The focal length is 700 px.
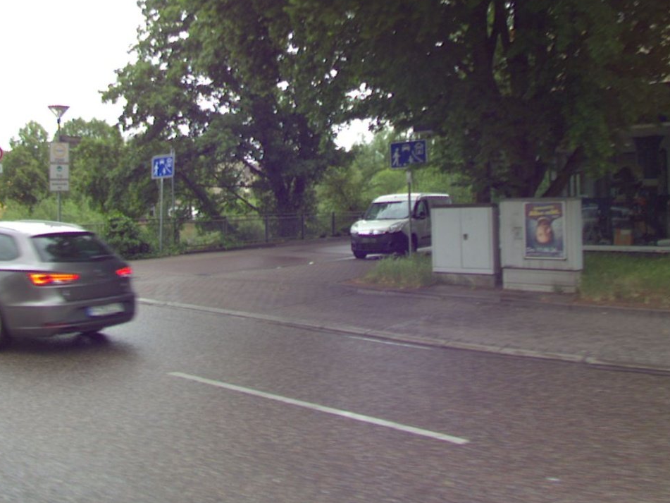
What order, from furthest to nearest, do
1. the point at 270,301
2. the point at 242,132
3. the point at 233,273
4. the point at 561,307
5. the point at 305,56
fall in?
1. the point at 242,132
2. the point at 305,56
3. the point at 233,273
4. the point at 270,301
5. the point at 561,307

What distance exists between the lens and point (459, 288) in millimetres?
12334

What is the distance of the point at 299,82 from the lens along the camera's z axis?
1759cm

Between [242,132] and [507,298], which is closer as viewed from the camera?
[507,298]

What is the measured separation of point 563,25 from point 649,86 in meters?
1.51

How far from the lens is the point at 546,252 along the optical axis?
1173cm

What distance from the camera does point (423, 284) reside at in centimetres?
1261

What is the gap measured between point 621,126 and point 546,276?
2.48 m

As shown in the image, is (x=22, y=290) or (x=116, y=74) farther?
(x=116, y=74)

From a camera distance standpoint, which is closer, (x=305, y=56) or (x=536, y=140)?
(x=536, y=140)

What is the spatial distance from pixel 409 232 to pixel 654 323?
1038cm

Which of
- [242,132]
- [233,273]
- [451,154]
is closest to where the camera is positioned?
[451,154]

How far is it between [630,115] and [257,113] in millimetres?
19683

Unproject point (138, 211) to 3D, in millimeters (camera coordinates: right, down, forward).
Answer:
(-8846, -1703, 30732)

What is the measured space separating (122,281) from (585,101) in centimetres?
708

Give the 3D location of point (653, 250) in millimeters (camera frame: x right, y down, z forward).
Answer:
(7405, -85, 17989)

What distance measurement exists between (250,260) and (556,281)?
33.0 ft

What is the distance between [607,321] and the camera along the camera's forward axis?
9.96 m

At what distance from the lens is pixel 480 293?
39.2ft

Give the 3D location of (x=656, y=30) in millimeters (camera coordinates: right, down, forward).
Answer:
(5269, -3586, 12386)

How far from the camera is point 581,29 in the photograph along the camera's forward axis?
10614 mm

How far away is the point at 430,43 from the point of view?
12.2 m

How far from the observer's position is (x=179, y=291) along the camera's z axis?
7.85 metres
